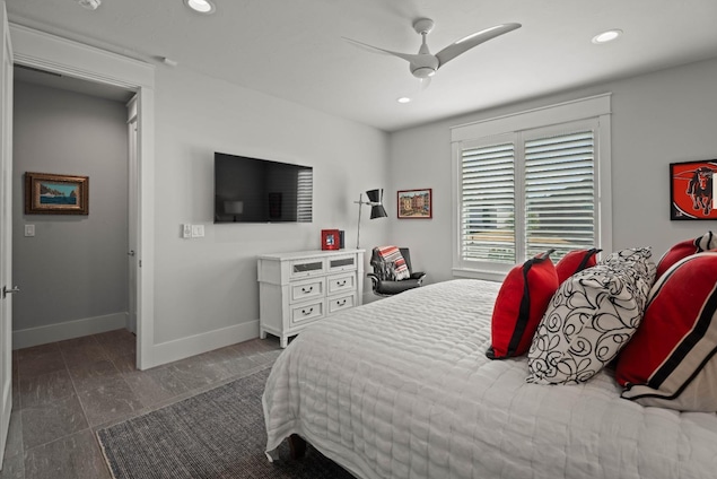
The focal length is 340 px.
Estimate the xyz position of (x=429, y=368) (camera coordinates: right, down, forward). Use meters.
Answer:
(0.27, 0.49, 1.29)

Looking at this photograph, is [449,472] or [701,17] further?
[701,17]

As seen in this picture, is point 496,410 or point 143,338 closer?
point 496,410

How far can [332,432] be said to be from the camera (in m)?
1.44

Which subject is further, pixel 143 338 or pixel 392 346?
pixel 143 338

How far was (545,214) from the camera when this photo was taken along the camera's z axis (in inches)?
151

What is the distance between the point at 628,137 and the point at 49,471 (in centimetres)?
496

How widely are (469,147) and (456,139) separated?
0.67 feet

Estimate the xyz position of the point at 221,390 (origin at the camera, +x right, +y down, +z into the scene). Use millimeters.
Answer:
(-1013, 1118, 2539)

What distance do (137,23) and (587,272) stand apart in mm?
3151

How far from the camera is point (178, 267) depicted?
3.17 metres

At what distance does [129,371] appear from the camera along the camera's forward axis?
2.89 m

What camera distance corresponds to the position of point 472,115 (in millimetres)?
4414

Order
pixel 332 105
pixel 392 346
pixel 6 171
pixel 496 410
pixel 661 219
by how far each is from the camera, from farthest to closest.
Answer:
1. pixel 332 105
2. pixel 661 219
3. pixel 6 171
4. pixel 392 346
5. pixel 496 410

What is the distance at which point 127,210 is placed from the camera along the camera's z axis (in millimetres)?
4151

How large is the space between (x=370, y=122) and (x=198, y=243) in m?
2.85

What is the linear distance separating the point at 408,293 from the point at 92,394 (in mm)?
2407

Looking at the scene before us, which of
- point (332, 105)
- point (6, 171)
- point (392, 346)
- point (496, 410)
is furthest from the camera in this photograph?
point (332, 105)

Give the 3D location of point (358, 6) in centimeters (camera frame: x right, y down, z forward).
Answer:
(0, -152, 224)

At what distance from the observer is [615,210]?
3.40 m

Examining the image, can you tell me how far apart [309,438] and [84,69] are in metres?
3.11

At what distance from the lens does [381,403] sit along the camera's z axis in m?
1.27

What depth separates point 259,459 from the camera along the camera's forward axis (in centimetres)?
178
